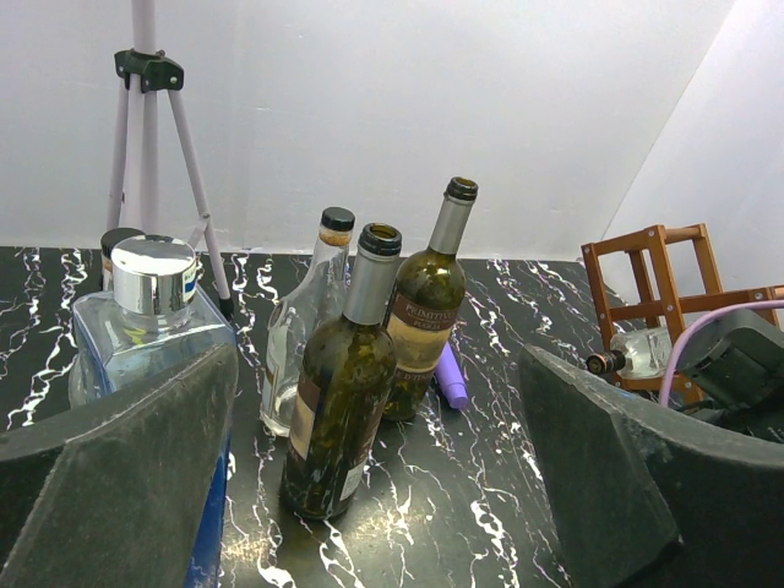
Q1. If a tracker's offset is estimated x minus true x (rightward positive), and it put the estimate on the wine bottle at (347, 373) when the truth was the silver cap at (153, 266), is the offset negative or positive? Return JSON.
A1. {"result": "positive"}

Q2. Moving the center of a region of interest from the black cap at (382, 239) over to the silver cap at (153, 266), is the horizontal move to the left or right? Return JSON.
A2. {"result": "left"}

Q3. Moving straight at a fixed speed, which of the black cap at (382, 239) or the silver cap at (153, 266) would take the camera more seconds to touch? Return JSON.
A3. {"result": "the black cap"}

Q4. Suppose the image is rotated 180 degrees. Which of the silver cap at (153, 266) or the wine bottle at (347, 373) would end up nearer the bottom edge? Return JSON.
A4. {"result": "the silver cap"}

